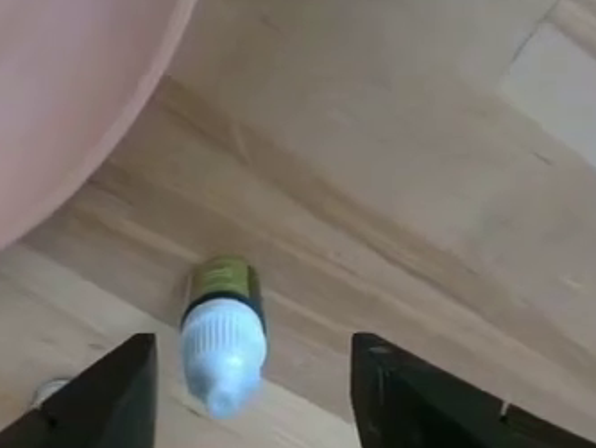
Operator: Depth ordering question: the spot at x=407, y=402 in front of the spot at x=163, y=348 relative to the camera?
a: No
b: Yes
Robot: b: Yes
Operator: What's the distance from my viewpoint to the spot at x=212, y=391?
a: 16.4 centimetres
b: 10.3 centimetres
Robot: b: 10.3 centimetres
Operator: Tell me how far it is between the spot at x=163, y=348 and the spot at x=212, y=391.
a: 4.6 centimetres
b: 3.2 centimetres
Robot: a: 4.6 centimetres
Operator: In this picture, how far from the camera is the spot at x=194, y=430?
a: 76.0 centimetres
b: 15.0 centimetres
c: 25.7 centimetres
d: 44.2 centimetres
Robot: b: 15.0 centimetres
